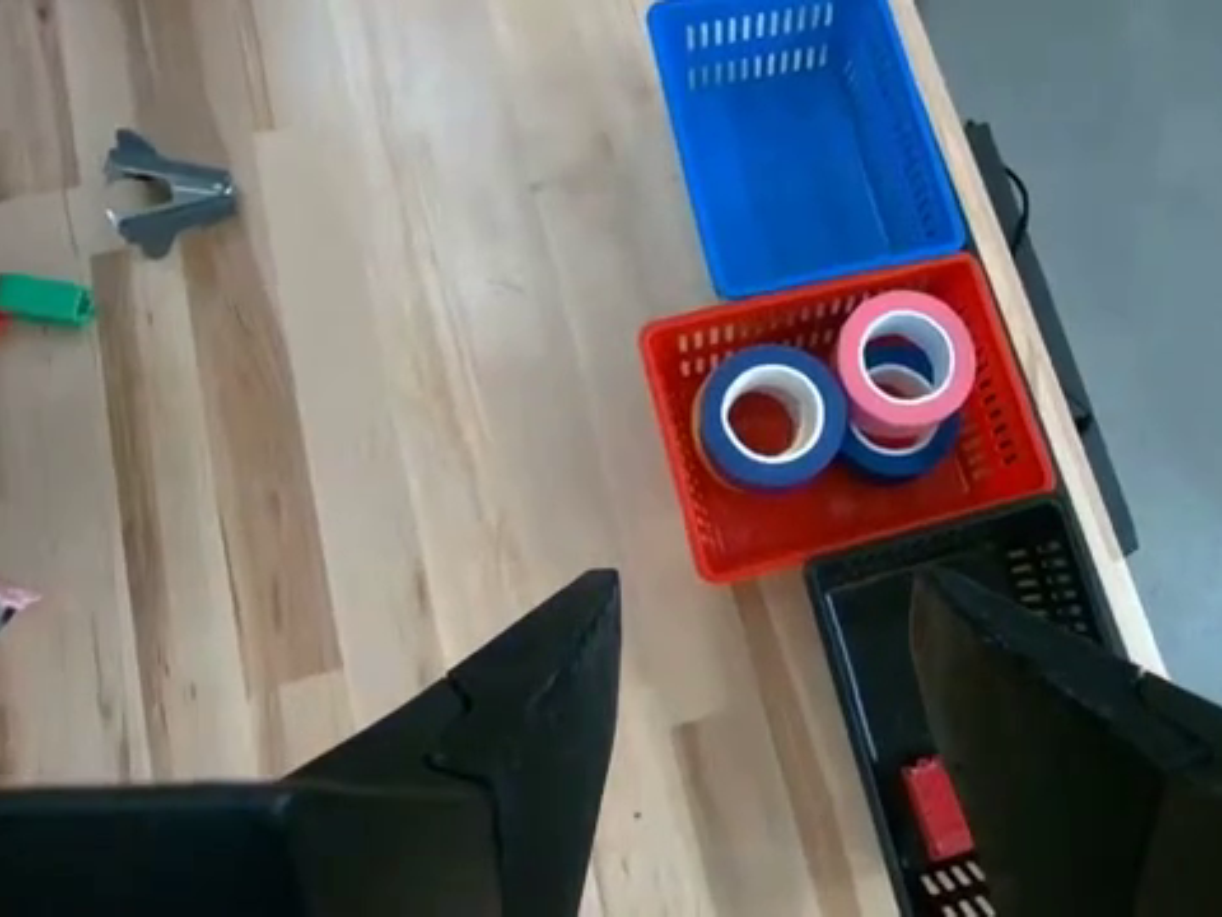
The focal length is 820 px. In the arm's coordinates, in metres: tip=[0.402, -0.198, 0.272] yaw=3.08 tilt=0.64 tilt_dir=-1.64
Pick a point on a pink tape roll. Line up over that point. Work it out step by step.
Pink tape roll: pixel (907, 317)
Where the gripper would land: (717, 669)
Gap right in the image ≈ 0.082 m
Gap up in the image ≈ 0.149 m
Image right, in the arm's axes = (cos(yaw), sin(yaw)) = (cos(3.08), sin(3.08)) = (-0.998, 0.062)
Image up, in the arm's axes = (-sin(yaw), cos(yaw)) = (-0.062, -0.998)
Move = gap right × image right + gap up × image up = 0.082 × (-0.998, 0.062) + 0.149 × (-0.062, -0.998) = (-0.091, -0.144) m
Target = tip + move = (0.402, -0.198) + (-0.091, -0.144) = (0.311, -0.342) m
Distance to move = √((-0.091)² + (-0.144)²) = 0.170 m
Lined up before the move (within 0.02 m)? 0.170 ≥ 0.02, so no
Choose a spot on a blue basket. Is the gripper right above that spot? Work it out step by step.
Blue basket: pixel (823, 199)
Where the gripper would land: (717, 669)
Gap right in the image ≈ 0.055 m
Gap up in the image ≈ 0.236 m
Image right, in the arm's axes = (cos(yaw), sin(yaw)) = (cos(3.08), sin(3.08)) = (-0.998, 0.062)
Image up, in the arm's axes = (-sin(yaw), cos(yaw)) = (-0.062, -0.998)
Move = gap right × image right + gap up × image up = 0.055 × (-0.998, 0.062) + 0.236 × (-0.062, -0.998) = (-0.070, -0.232) m
Target = tip + move = (0.402, -0.198) + (-0.070, -0.232) = (0.332, -0.430) m
Distance to move = √((-0.070)² + (-0.232)²) = 0.242 m
Lined up (within 0.02 m)? 0.242 ≥ 0.02, so no
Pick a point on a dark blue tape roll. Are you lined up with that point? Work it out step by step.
Dark blue tape roll: pixel (762, 472)
Where the gripper would land: (717, 669)
Gap right in the image ≈ 0.017 m
Gap up in the image ≈ 0.078 m
Image right, in the arm's axes = (cos(yaw), sin(yaw)) = (cos(3.08), sin(3.08)) = (-0.998, 0.062)
Image up, in the arm's axes = (-sin(yaw), cos(yaw)) = (-0.062, -0.998)
Move = gap right × image right + gap up × image up = 0.017 × (-0.998, 0.062) + 0.078 × (-0.062, -0.998) = (-0.022, -0.077) m
Target = tip + move = (0.402, -0.198) + (-0.022, -0.077) = (0.380, -0.275) m
Distance to move = √((-0.022)² + (-0.077)²) = 0.080 m
Lined up (within 0.02 m)? 0.080 ≥ 0.02, so no
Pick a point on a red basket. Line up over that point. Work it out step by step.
Red basket: pixel (762, 533)
Where the gripper would land: (717, 669)
Gap right in the image ≈ 0.021 m
Gap up in the image ≈ 0.062 m
Image right, in the arm's axes = (cos(yaw), sin(yaw)) = (cos(3.08), sin(3.08)) = (-0.998, 0.062)
Image up, in the arm's axes = (-sin(yaw), cos(yaw)) = (-0.062, -0.998)
Move = gap right × image right + gap up × image up = 0.021 × (-0.998, 0.062) + 0.062 × (-0.062, -0.998) = (-0.025, -0.061) m
Target = tip + move = (0.402, -0.198) + (-0.025, -0.061) = (0.377, -0.259) m
Distance to move = √((-0.025)² + (-0.061)²) = 0.066 m
Lined up before the move (within 0.02 m)? 0.066 ≥ 0.02, so no
